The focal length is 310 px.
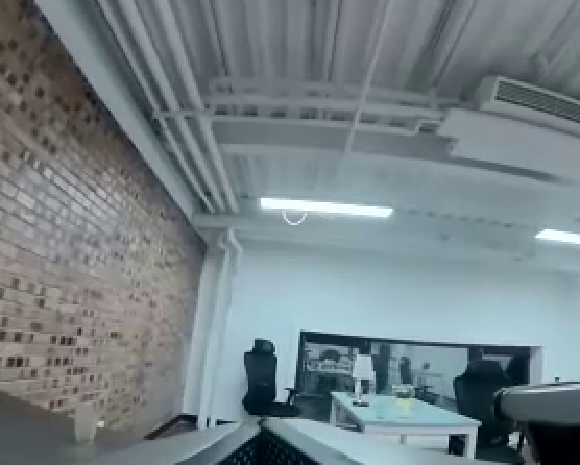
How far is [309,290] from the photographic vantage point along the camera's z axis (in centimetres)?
391.0

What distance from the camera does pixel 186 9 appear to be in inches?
66.05

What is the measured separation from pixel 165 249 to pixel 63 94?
5.747 ft

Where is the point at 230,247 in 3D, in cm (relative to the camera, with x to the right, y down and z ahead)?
(-73.4, 17.7, 383.3)

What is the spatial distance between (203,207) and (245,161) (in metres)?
0.777

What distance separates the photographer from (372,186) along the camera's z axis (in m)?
3.328

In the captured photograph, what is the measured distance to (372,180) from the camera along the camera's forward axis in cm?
322.4

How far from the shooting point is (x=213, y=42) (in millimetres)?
1917

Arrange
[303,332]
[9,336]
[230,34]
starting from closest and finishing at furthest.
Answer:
[9,336] → [230,34] → [303,332]

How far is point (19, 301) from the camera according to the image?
3.670ft

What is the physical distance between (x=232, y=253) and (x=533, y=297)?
4.371m

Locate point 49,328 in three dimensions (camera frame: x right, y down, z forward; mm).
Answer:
(-1236, 479, 1308)

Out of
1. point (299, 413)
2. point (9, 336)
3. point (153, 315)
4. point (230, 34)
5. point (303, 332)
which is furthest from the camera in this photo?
point (303, 332)

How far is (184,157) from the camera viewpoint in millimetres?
2515

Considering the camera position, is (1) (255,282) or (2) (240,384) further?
(1) (255,282)

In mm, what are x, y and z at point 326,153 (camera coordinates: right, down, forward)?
(295, -638, 2510)

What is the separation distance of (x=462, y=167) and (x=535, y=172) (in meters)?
0.753

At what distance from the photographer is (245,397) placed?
314.9 cm

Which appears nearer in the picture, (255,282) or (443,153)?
(443,153)

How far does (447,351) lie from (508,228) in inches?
70.98

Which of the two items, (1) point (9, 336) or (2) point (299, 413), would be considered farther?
(2) point (299, 413)

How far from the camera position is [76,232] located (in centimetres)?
152.5

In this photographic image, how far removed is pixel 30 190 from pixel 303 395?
3.531 meters
